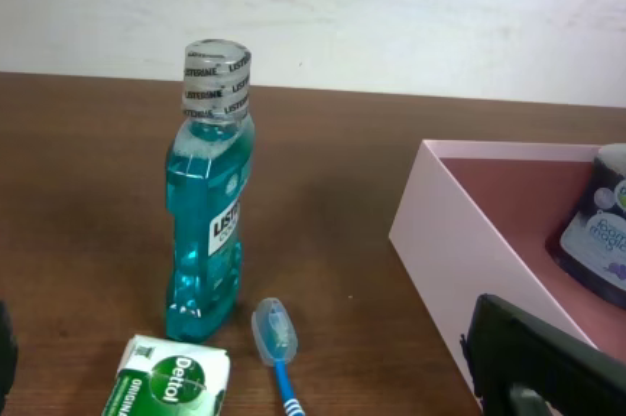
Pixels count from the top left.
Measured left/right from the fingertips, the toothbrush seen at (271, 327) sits 0.015 meters to the right.
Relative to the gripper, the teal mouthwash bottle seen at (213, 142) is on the left.
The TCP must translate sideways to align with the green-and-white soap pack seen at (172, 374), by 0.036 meters to the left.
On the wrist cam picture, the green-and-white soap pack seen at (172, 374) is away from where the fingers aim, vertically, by 0.126 meters down.
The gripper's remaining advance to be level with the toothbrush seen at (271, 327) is 0.133 meters.
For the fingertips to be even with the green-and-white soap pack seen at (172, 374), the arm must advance 0.089 meters.
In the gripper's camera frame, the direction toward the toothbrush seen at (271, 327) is down.
